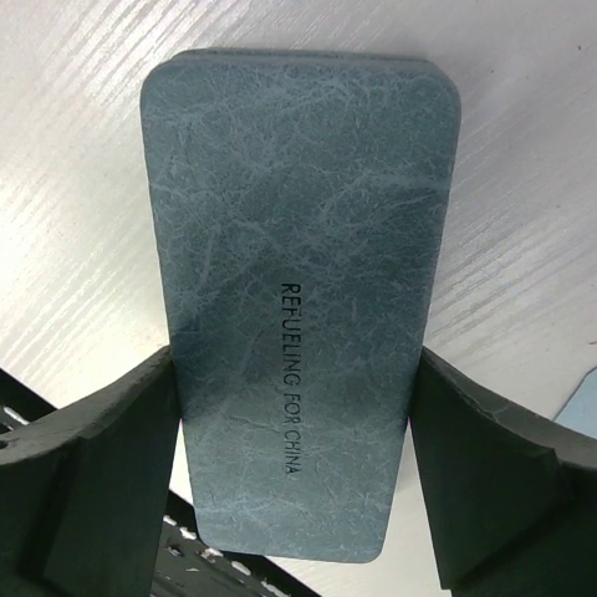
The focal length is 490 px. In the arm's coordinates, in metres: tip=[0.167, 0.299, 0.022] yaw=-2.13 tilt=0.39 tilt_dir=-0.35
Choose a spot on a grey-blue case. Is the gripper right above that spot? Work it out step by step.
Grey-blue case: pixel (302, 248)
Where the gripper would land: (296, 355)
Error right in the image ~ 0.004 m
Error up in the image ~ 0.043 m
Image right, in the arm's axes = (cos(yaw), sin(yaw)) = (cos(-2.13), sin(-2.13)) = (-0.531, -0.848)
Image up, in the arm's axes = (-sin(yaw), cos(yaw)) = (0.848, -0.531)
Move = error right * image right + error up * image up = 0.004 * (-0.531, -0.848) + 0.043 * (0.848, -0.531) = (0.034, -0.026) m
Target = tip + move = (0.167, 0.299) + (0.034, -0.026) = (0.201, 0.273) m
Length of the move = sqrt(0.034**2 + (-0.026)**2) = 0.043 m
Lined up (within 0.02 m)? 0.043 >= 0.02, so no
